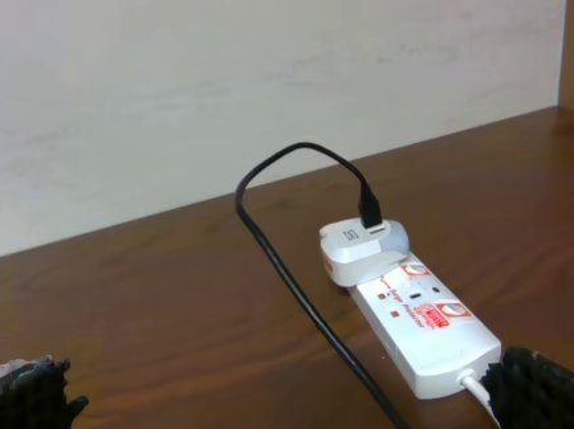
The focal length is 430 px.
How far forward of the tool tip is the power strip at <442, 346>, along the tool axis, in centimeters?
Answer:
15.1 cm
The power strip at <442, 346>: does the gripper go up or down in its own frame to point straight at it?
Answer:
down
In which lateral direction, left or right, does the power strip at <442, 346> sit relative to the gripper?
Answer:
right
